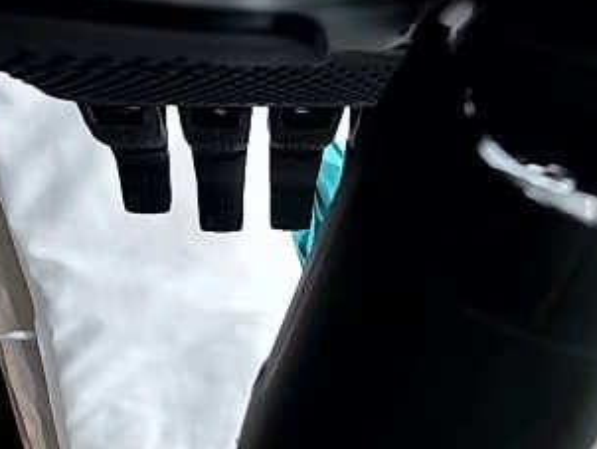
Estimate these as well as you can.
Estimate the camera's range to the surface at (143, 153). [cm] Somewhere near 15.4 centimetres.
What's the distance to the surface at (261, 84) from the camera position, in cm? Around 8.8 centimetres.
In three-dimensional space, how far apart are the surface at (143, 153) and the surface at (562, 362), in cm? My estimate is 11.9 centimetres.
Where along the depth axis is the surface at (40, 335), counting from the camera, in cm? Roughly 63.8 centimetres.
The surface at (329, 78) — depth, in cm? Approximately 8.6 centimetres.
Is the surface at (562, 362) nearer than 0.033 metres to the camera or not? no
